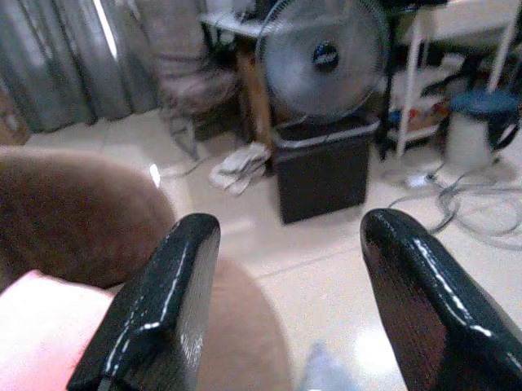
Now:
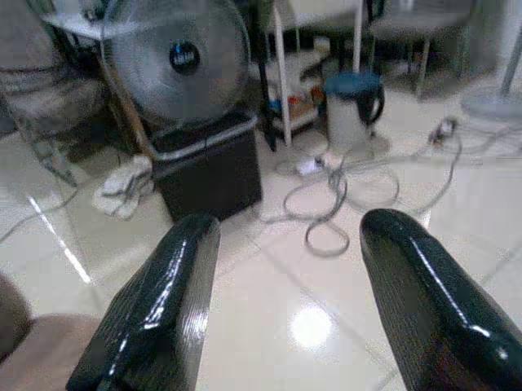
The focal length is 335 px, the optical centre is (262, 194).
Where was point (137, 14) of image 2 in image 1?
[293, 16]
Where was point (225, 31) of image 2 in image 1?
[367, 37]
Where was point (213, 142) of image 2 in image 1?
[333, 138]
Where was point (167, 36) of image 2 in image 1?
[315, 37]
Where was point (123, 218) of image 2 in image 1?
[234, 195]
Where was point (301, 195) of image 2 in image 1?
[406, 207]
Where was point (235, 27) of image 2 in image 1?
[377, 34]
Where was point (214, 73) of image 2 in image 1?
[348, 75]
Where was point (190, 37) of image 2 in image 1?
[334, 40]
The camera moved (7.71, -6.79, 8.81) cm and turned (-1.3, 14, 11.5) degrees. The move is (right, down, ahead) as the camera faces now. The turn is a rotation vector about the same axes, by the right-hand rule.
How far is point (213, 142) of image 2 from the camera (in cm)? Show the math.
Match in image 1: (333, 138)
Lens distortion: small
Without the rotation = (333, 138) rotated by (1.3, -14, -11.5) degrees = (238, 126)
Parallax in x = 238 − 213 = 25 px
Pixels from centre = 238 − 262 = -24 px
Depth = (focal length × move right − pixels from centre × move ahead) ÷ parallax = (335 × 7.71 − (-24) × 8.81) ÷ 25 = (2582.85 − (-211.44)) ÷ 25 = 2794.29 ÷ 25 = 111.8 cm
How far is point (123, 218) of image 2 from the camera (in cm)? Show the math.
Match in image 1: (234, 195)
Lens distortion: small
Without the rotation = (234, 195) rotated by (1.3, -14, -11.5) degrees = (149, 202)
Parallax in x = 149 − 123 = 26 px
Pixels from centre = 149 − 262 = -113 px
Depth = (focal length × move right − pixels from centre × move ahead) ÷ parallax = (335 × 7.71 − (-113) × 8.81) ÷ 26 = (2582.85 − (-995.53)) ÷ 26 = 3578.38 ÷ 26 = 137.6 cm
